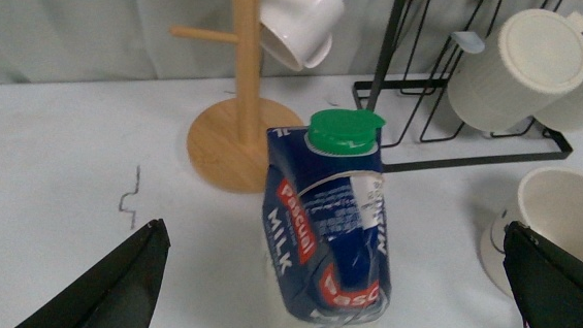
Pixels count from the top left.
Distance the end effector must still advance to draw even with the cup seen at x=301, y=2?
Answer: Something like 26.7 centimeters.
